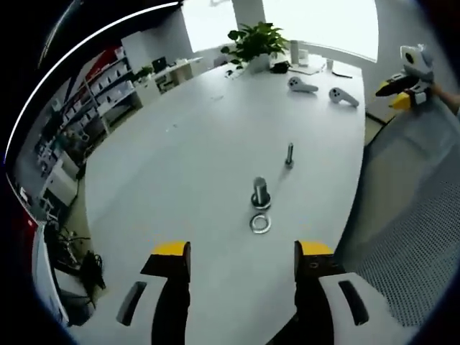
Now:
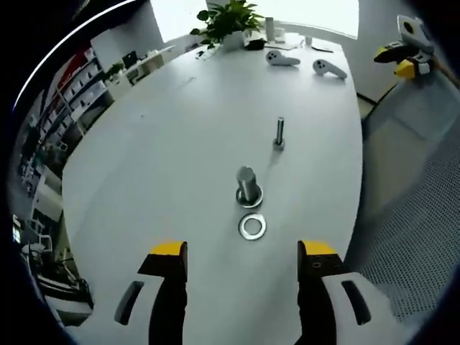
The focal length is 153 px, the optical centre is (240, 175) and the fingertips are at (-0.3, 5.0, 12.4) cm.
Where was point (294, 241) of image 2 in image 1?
[292, 238]
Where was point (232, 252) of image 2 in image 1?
[242, 242]
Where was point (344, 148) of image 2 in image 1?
[344, 170]
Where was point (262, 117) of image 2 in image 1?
[279, 139]
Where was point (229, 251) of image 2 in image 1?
[240, 241]
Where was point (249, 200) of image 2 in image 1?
[260, 203]
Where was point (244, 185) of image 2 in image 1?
[258, 191]
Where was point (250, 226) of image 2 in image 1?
[258, 222]
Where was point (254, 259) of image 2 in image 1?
[259, 249]
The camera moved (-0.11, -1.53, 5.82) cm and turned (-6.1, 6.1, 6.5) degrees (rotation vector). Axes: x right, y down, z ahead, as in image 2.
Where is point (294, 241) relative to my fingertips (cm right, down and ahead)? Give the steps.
Same point in image 1: (292, 238)
Lens distortion: large, but it has little effect on this depth
Without the rotation = (292, 238) rotated by (6.1, -6.1, -6.5) degrees = (278, 213)
Shift in y = 213 − 241 = -28 px
Pixels from centre = 213 − 175 = 38 px
Depth = (focal length × move down − pixels from centre × move ahead) ÷ shift = (153 × (-1.53) − 38 × 5.82) ÷ (-28) = (-234.09 − 221.16) ÷ (-28) = -455.25 ÷ (-28) = 16.3 cm
Right of the camera ≈ 6.5 cm
Down from the camera ≈ 7.8 cm
Offset = (right, down, depth) − fingertips = (6.5, 7.8, 16.3) − (-0.3, 5.0, 12.4) = (6.8, 2.8, 3.9) cm
Would the fingertips close on that exact spot? no
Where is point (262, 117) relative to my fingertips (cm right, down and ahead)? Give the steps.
Same point in image 1: (279, 139)
Lens distortion: small
Without the rotation = (279, 139) rotated by (6.1, -6.1, -6.5) degrees = (258, 119)
Shift in x = 258 − 262 = -4 px, too small to triangulate
Estimated depth ≈ 29.1 cm
Right of the camera ≈ 4.6 cm
Down from the camera ≈ -11.7 cm
Offset = (right, down, depth) − fingertips = (4.6, -11.7, 29.1) − (-0.3, 5.0, 12.4) = (4.9, -16.7, 16.7) cm
Would the fingertips close on that exact spot? no
